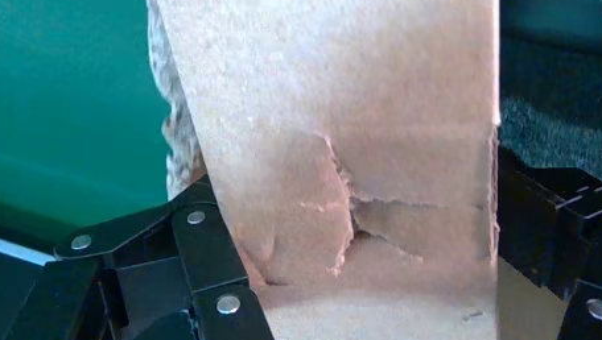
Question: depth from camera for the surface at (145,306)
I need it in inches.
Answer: About 4.9 in

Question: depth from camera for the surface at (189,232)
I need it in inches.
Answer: About 4.8 in

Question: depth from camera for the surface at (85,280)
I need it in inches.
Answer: About 4.2 in

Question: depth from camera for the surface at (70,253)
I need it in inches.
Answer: About 4.6 in

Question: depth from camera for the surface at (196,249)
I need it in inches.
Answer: About 4.5 in

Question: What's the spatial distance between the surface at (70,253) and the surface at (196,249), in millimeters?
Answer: About 24 mm

